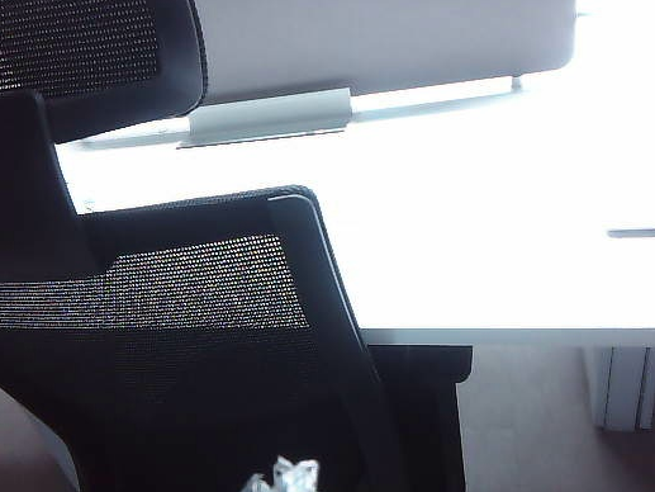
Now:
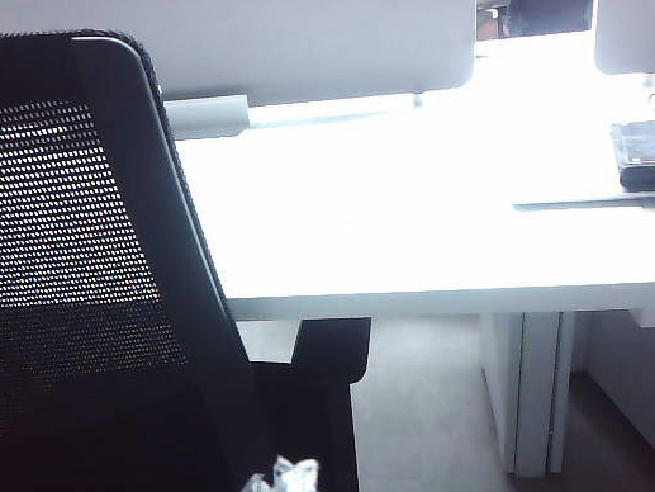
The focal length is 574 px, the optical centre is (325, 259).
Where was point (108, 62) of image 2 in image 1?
[291, 211]
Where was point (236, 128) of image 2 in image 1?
[340, 120]
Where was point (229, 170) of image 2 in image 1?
[342, 176]
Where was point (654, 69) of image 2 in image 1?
out of view
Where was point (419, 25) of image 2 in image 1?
[520, 11]
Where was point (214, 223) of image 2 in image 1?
[337, 242]
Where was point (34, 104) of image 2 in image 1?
[240, 238]
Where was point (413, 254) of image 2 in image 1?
[514, 285]
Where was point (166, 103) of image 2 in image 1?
[277, 98]
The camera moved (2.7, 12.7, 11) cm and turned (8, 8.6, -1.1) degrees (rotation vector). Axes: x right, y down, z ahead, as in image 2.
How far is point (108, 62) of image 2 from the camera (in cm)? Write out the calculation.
In image 1: (291, 211)
Lens distortion: small
Without the rotation = (291, 211) rotated by (-8, -8.6, 1.1) degrees = (203, 290)
Disparity in y = 290 − 62 = 228 px
Pixels from centre = 290 − 259 = 31 px
Depth = (focal length × move down − pixels from centre × move ahead) / disparity = (574 × 12.7 − 31 × 11) / 228 = (7289.8 − 341) / 228 = 6948.8 / 228 = 30.5 cm
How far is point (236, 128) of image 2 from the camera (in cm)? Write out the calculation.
In image 1: (340, 120)
Lens distortion: small
Without the rotation = (340, 120) rotated by (-8, -8.6, 1.1) degrees = (256, 202)
Disparity in y = 202 − 128 = 74 px
Pixels from centre = 202 − 259 = -57 px
Depth = (focal length × move down − pixels from centre × move ahead) / disparity = (574 × 12.7 − (-57) × 11) / 74 = (7289.8 − (-627)) / 74 = 7916.8 / 74 = 107.0 cm
